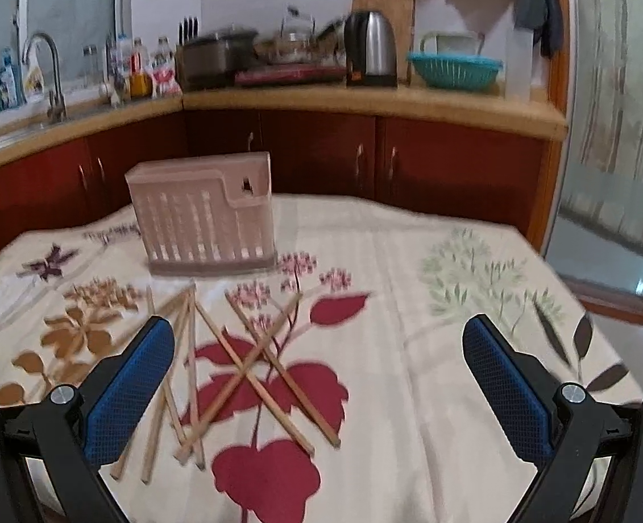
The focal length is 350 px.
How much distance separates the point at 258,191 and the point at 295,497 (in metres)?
0.37

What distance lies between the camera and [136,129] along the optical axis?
93.5cm

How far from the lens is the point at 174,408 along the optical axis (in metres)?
0.28

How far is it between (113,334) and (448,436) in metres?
0.36

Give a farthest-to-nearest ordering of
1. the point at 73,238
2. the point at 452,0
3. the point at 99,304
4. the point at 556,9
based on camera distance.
the point at 452,0, the point at 556,9, the point at 73,238, the point at 99,304

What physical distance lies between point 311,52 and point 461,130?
2.028 ft

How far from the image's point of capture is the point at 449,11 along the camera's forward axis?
3.053 ft

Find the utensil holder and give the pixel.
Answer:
(203,222)

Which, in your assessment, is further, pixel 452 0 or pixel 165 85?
pixel 165 85

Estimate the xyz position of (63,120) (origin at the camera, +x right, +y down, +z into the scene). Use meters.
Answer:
(-0.894, -0.454, 0.891)

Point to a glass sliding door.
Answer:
(632,82)

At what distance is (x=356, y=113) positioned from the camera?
2.435 feet

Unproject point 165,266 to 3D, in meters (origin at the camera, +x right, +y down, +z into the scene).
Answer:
(-0.216, 0.011, 0.454)

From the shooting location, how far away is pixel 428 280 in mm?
443

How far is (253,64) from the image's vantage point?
1.14 metres

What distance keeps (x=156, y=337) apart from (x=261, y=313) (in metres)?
0.30

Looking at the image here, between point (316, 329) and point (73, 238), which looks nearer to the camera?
point (316, 329)

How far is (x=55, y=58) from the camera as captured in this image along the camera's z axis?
880 mm

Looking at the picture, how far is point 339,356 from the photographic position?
1.118 feet
